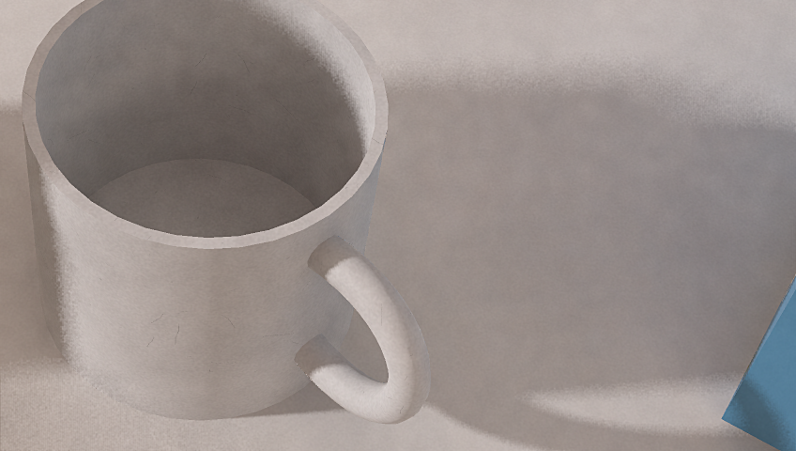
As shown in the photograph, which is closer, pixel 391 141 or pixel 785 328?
pixel 785 328

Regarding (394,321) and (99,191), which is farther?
(99,191)

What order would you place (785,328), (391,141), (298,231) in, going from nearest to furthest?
1. (298,231)
2. (785,328)
3. (391,141)

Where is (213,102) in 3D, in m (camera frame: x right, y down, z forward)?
(-0.050, -0.033, 0.440)

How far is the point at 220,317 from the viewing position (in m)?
0.38

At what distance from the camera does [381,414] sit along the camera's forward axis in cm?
38.6

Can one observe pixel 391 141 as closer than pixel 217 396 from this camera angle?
No

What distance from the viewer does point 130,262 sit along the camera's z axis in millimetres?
362

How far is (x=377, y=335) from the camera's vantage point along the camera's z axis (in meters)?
0.37

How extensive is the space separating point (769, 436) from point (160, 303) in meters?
0.17

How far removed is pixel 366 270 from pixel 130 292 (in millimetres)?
55

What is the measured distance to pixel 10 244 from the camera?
44.0 centimetres

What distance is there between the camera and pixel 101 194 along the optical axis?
448 millimetres

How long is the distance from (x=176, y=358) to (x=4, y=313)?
62mm

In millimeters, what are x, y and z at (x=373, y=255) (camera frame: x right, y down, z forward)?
(-7, 8, 452)

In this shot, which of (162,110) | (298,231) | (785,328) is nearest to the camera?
(298,231)

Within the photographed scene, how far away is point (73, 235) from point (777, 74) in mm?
246

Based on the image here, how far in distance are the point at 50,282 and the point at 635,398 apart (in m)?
0.16

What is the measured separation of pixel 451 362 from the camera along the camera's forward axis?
1.427 ft

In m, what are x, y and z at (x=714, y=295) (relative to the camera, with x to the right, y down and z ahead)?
(0.089, 0.020, 0.458)

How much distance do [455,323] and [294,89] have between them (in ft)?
0.25

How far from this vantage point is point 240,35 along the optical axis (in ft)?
1.37

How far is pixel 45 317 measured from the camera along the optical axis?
16.68 inches
